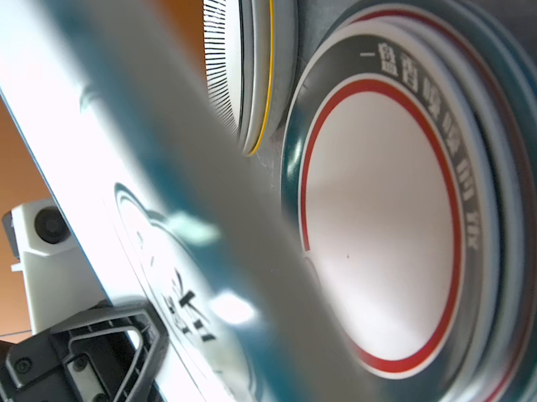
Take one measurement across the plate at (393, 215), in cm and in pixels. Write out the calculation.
Real size ≈ 14.8 cm
Opposite edges: (325, 42), (466, 353)
Apparent size = sqrt((466 - 325)^2 + (353 - 42)^2) = 341 px
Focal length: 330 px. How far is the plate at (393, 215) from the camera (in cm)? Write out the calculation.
Depth = focal length * real size / apparent size = 330 * 14.8 / 341 = 14.3 cm
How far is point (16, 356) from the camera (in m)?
0.171
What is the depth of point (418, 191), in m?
0.135
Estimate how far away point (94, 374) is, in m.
0.178
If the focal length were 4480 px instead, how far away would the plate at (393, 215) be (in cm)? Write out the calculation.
Depth = focal length * real size / apparent size = 4480 * 14.8 / 341 = 194.4 cm
